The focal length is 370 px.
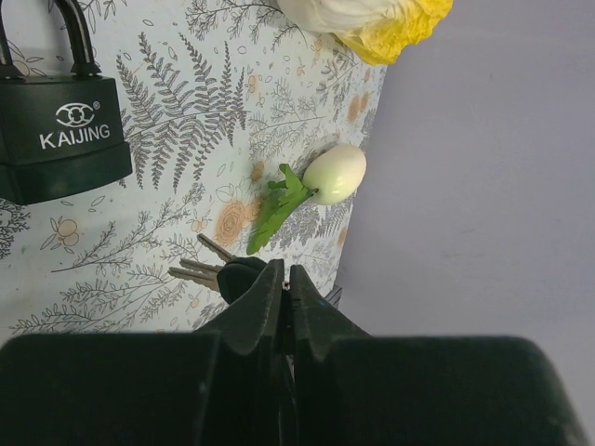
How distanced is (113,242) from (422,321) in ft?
2.056

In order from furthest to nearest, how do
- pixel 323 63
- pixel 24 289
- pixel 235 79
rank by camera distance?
pixel 323 63, pixel 235 79, pixel 24 289

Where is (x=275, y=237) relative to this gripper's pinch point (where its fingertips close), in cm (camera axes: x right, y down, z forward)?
(-1.6, -0.5, 27.6)

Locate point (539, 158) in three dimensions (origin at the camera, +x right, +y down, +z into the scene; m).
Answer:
(0.382, -0.104, 0.553)

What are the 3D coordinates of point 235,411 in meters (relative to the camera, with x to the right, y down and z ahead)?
(-0.007, 0.022, 0.043)

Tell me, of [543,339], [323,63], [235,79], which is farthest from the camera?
[543,339]

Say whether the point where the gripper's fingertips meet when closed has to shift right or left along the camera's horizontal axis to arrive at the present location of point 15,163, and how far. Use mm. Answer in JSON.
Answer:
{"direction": "left", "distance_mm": 108}

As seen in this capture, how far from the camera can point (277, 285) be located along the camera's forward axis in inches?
4.50

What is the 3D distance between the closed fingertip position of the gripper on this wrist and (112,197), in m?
0.127

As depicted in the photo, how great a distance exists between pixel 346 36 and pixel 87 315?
12.40 inches

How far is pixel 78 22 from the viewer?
155 millimetres

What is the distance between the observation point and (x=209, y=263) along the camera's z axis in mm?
325

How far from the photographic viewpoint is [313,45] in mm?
361

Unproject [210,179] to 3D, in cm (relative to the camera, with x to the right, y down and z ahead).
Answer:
(-6.3, -3.7, 28.8)

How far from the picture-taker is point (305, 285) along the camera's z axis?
11.4 centimetres

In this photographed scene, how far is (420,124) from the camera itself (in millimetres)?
613

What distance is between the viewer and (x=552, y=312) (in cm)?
59.3

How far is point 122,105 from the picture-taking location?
0.201 meters

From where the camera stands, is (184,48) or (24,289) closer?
(24,289)

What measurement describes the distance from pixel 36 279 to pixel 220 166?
15.0 cm

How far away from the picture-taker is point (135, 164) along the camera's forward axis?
221 mm

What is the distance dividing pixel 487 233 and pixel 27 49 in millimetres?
644

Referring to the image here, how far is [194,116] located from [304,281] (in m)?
0.178

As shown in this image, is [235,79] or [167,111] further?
[235,79]

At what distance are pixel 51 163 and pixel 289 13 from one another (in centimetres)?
20.4

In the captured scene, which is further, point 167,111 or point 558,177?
point 558,177

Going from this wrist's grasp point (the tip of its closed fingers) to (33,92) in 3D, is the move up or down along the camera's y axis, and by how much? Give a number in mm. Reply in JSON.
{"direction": "up", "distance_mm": 70}
